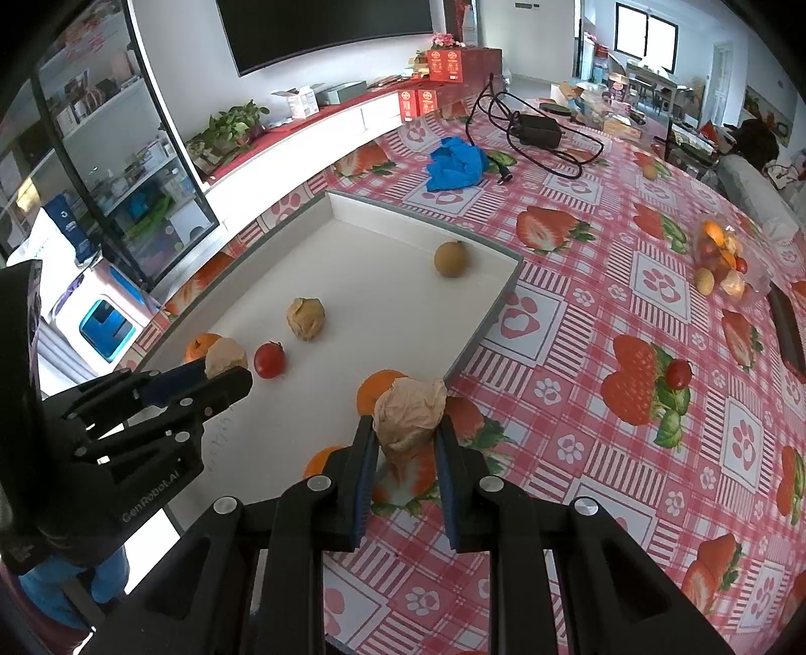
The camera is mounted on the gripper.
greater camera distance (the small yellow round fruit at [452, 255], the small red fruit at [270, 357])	small yellow round fruit
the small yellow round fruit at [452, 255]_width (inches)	1.1
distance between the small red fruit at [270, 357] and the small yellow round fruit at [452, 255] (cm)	15.3
